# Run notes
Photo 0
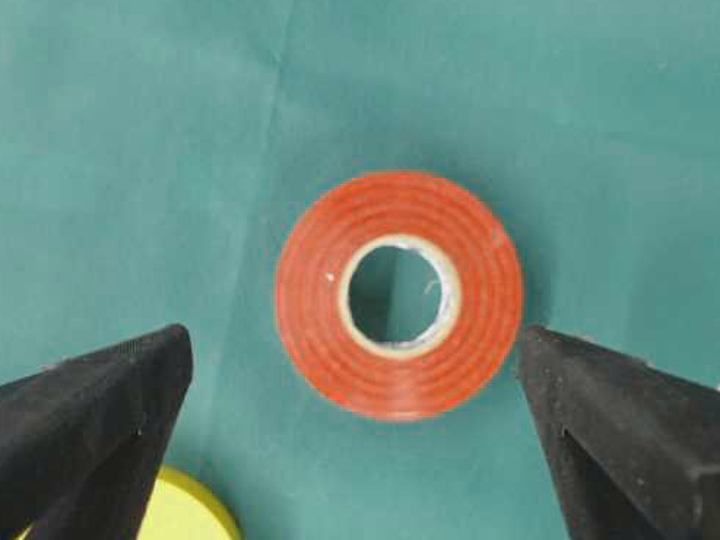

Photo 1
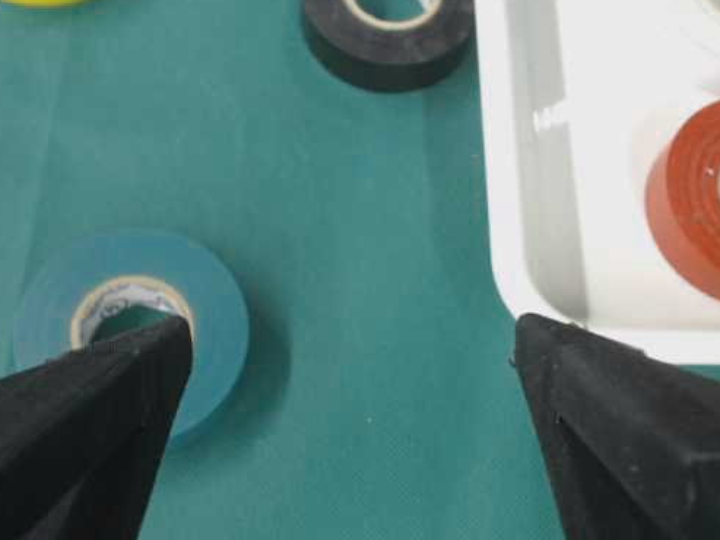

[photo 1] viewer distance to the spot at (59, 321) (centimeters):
29
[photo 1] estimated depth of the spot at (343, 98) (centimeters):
35
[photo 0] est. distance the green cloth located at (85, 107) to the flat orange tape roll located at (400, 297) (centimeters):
11
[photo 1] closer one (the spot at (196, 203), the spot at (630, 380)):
spot at (630, 380)
